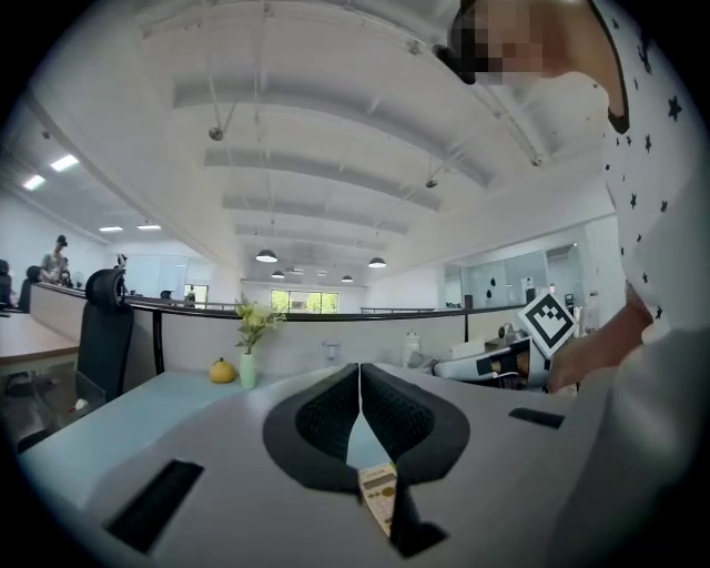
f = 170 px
Is the surface at 459,208 more distant from the camera than 7.4 feet? True or false?

True.

Check: the surface at 223,200 nearer than 20 feet to camera? True or false?

True.

Tell me the distance between the camera and the surface at 355,257.

20.3 feet.

How far away from the viewer does the surface at 272,184 sit?

10.7 feet.

In this image, which is closer: the surface at 335,179 or the surface at 404,246?

The surface at 335,179.

